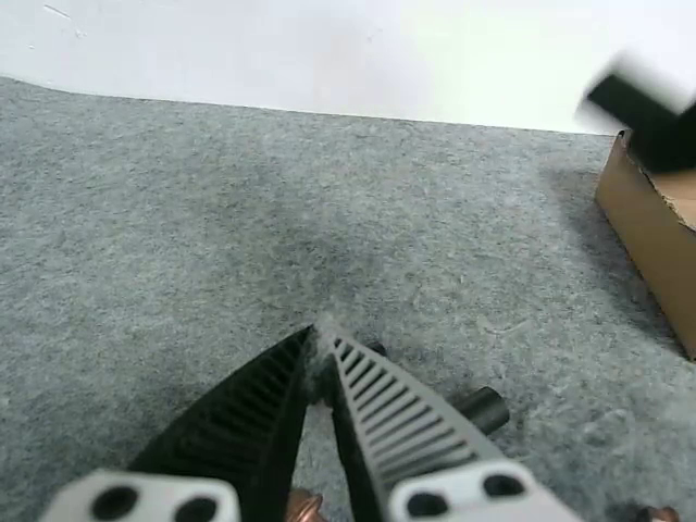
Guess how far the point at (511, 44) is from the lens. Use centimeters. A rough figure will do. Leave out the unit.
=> 40
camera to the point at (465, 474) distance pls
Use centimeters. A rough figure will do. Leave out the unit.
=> 8
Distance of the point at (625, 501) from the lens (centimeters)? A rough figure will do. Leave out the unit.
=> 20
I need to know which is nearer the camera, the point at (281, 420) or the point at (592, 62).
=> point at (281, 420)
